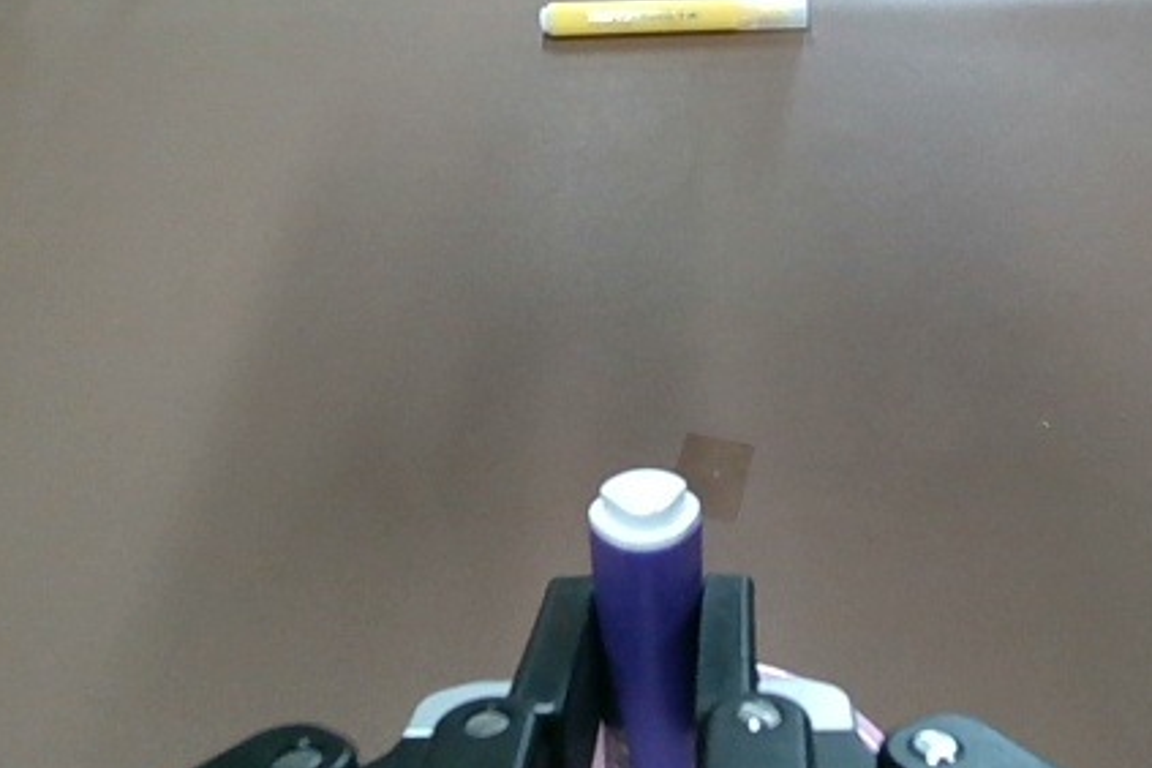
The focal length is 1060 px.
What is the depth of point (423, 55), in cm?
52.4
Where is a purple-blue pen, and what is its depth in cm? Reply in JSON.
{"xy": [644, 521], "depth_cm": 14.5}
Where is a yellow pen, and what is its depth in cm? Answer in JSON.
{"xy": [638, 12], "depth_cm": 53.3}
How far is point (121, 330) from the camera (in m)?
0.40
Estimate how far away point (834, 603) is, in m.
0.32
